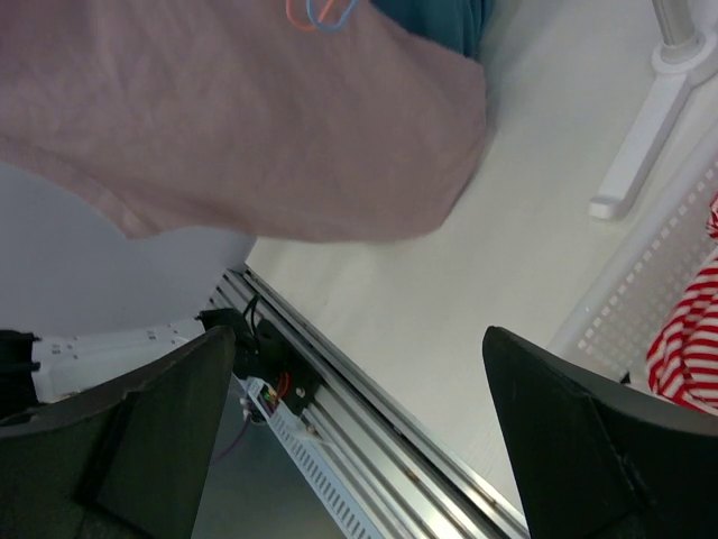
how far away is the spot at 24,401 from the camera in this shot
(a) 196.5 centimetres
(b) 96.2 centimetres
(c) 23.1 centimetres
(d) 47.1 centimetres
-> (d) 47.1 centimetres
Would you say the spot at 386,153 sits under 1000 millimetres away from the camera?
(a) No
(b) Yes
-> (b) Yes
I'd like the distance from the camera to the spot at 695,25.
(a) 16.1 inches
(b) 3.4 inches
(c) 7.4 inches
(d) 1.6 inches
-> (a) 16.1 inches
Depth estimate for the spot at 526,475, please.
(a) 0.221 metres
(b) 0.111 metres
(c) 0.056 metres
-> (b) 0.111 metres
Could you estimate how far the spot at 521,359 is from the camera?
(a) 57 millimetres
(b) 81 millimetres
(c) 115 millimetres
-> (c) 115 millimetres
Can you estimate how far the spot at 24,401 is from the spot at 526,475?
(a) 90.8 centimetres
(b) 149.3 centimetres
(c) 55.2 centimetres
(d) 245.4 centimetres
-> (c) 55.2 centimetres
